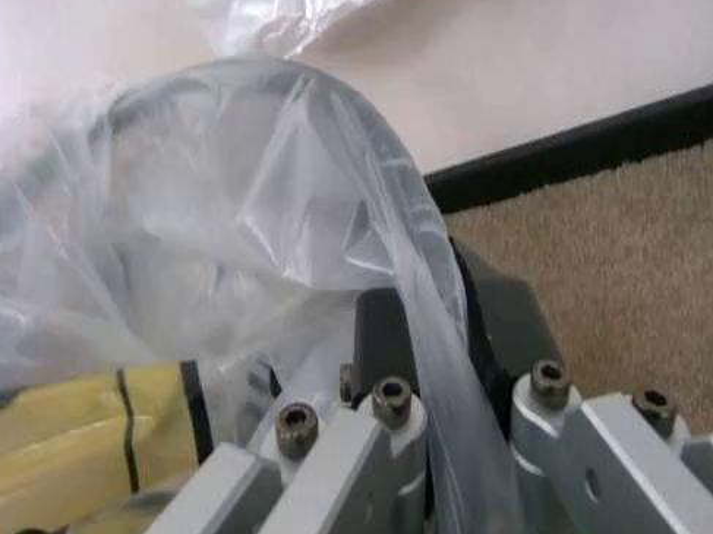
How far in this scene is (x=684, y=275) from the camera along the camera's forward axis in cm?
39.9

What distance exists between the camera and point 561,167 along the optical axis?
479 mm

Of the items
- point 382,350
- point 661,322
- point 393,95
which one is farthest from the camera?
point 393,95

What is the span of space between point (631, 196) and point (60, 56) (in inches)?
23.16

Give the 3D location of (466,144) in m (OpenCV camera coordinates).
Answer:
(0.114, -0.096, 0.487)

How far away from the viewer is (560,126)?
454 millimetres

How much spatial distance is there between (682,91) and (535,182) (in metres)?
0.144

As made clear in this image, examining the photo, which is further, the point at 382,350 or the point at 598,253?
the point at 598,253

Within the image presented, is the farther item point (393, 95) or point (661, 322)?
point (393, 95)

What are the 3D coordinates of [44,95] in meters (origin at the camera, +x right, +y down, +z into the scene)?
(-0.348, -0.144, 0.547)

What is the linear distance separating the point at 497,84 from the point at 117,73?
0.386 m

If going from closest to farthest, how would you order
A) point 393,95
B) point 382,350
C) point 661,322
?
1. point 382,350
2. point 661,322
3. point 393,95

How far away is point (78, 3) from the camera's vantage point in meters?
0.460

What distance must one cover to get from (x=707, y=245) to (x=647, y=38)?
146 millimetres

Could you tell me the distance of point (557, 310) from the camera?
0.443 m

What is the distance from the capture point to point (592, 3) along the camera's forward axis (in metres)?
0.373

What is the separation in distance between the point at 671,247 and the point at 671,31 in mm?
141

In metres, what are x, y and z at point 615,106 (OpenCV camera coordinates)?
(0.242, -0.113, 0.429)

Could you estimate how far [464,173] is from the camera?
0.508 metres

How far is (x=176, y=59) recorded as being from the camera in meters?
0.480

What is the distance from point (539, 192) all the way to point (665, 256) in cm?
13.2

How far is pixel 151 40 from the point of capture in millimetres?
471

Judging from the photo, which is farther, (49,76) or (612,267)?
(49,76)
